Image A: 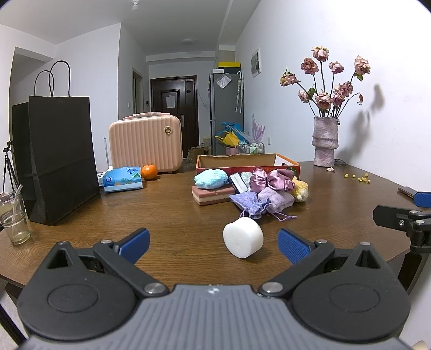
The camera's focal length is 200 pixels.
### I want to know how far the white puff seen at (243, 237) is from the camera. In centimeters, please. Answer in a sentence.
The distance from the camera to the white puff seen at (243, 237) is 28.7 centimetres.

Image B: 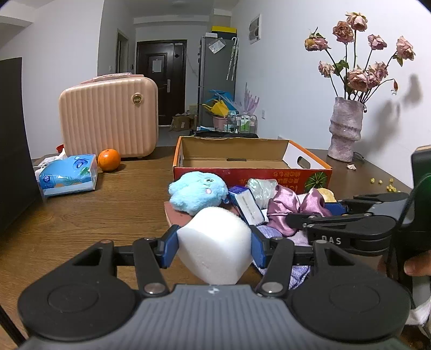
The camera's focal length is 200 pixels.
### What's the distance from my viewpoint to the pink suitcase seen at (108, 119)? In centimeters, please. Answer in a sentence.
The depth of the pink suitcase seen at (108, 119) is 48.1 centimetres.

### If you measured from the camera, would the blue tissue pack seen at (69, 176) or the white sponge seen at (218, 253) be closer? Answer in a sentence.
Of the blue tissue pack seen at (69, 176) and the white sponge seen at (218, 253), the camera is closer to the white sponge.

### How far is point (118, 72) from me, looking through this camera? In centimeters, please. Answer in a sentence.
Along the camera's viewing axis, point (118, 72) is 305.8 centimetres out.

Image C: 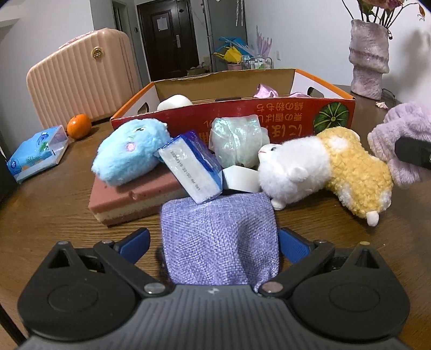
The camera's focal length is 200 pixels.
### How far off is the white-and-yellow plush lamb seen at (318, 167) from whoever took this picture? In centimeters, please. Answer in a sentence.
The z-distance from the camera to the white-and-yellow plush lamb seen at (318, 167) is 15.4 centimetres.

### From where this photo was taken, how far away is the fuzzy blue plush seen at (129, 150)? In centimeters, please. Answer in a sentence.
The fuzzy blue plush seen at (129, 150) lies at roughly 16.5 centimetres from the camera.

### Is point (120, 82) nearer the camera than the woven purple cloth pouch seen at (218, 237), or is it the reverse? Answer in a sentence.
Of point (120, 82) and the woven purple cloth pouch seen at (218, 237), the lower depth value goes to the woven purple cloth pouch seen at (218, 237).

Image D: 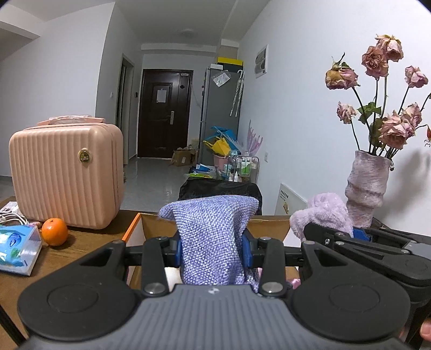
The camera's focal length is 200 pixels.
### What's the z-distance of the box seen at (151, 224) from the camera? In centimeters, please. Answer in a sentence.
The camera's distance to the box seen at (151, 224) comes out to 38.3 centimetres.

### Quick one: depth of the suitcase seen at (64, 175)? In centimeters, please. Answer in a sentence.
From the lens, the suitcase seen at (64, 175) is about 33.6 centimetres away.

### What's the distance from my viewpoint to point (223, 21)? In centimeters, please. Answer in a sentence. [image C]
From where the picture was taken, point (223, 21) is about 216.0 centimetres away.

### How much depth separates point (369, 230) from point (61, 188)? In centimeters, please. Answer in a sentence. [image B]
The depth of point (61, 188) minus the depth of point (369, 230) comes out to 22.3 centimetres.

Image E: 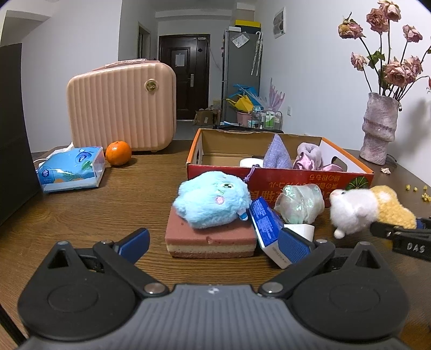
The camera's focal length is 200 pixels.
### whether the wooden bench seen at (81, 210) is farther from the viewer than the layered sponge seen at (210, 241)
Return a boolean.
true

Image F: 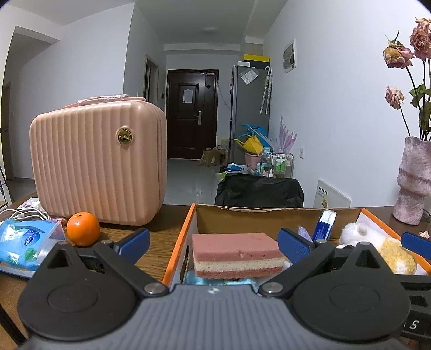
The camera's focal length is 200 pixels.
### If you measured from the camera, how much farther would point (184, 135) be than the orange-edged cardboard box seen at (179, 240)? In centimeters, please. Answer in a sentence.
The difference in camera distance, point (184, 135) minus the orange-edged cardboard box seen at (179, 240), is 434.3 centimetres.

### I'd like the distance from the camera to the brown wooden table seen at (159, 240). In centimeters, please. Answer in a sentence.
The camera's distance to the brown wooden table seen at (159, 240) comes out to 33.6 centimetres.

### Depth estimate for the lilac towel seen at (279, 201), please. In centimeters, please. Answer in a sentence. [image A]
The depth of the lilac towel seen at (279, 201) is 42.1 centimetres.

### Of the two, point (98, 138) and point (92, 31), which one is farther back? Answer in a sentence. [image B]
In terms of distance to the camera, between point (98, 138) and point (92, 31) the larger belongs to point (92, 31).

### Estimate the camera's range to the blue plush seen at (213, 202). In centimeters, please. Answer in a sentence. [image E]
Along the camera's viewing axis, the blue plush seen at (213, 202) is 20.7 centimetres out.

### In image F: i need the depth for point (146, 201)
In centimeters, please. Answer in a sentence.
Along the camera's viewing axis, point (146, 201) is 33.9 centimetres out.

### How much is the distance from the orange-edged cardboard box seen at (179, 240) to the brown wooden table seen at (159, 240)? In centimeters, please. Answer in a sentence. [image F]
A straight line from the orange-edged cardboard box seen at (179, 240) to the brown wooden table seen at (159, 240) would be 13.5 centimetres long.

